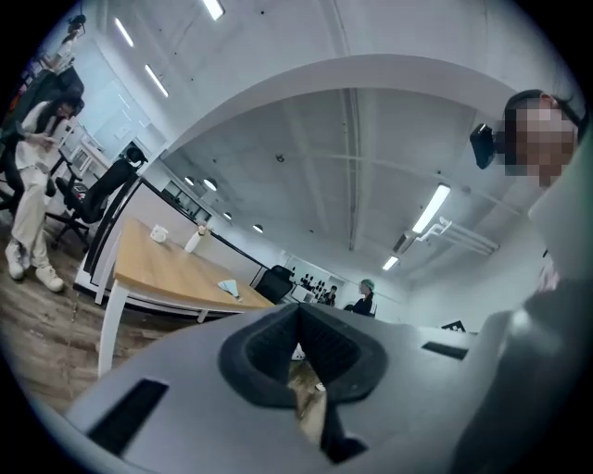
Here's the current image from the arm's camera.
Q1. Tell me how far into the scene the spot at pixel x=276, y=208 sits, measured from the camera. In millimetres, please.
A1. 5397 millimetres

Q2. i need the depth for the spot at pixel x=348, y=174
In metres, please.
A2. 2.596 metres

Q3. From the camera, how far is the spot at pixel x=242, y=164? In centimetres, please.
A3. 393.6 centimetres

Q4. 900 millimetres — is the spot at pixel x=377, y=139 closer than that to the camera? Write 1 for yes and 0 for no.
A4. 0

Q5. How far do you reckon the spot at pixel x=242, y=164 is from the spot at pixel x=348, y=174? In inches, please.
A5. 126.5 inches

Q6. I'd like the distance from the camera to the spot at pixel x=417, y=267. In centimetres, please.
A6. 350.9 centimetres

